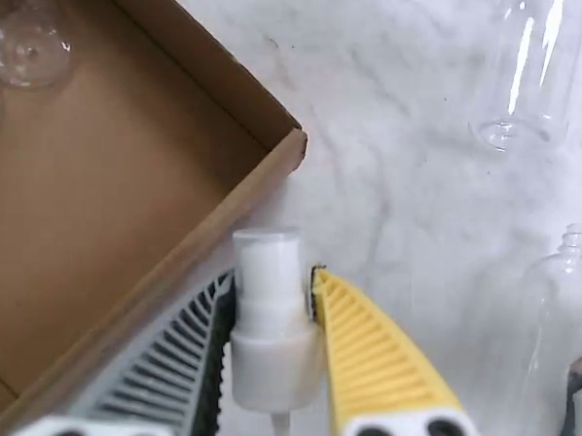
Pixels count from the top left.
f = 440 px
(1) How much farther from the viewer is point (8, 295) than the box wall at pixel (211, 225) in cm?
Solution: 2.8 cm
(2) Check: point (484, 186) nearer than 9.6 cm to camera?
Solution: nope
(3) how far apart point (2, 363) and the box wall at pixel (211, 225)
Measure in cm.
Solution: 10.6 cm
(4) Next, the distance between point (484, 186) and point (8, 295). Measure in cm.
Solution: 21.3 cm
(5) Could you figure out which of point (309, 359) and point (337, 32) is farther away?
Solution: point (337, 32)
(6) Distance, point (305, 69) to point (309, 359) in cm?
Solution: 14.0 cm
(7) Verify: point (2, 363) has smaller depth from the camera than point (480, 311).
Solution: yep
